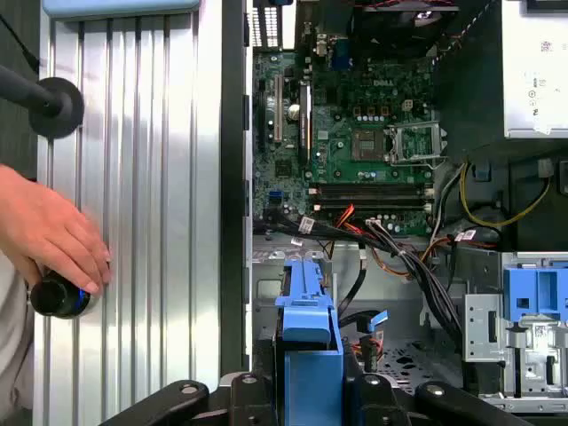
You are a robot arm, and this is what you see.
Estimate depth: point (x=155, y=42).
approximately 48.1 cm
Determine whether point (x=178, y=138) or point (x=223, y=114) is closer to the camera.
point (x=223, y=114)
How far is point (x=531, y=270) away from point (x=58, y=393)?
approximately 57.9 cm
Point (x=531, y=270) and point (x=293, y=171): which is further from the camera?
point (x=293, y=171)
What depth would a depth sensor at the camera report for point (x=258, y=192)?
approximately 45.7 cm
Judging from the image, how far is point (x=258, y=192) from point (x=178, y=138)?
approximately 13.5 cm
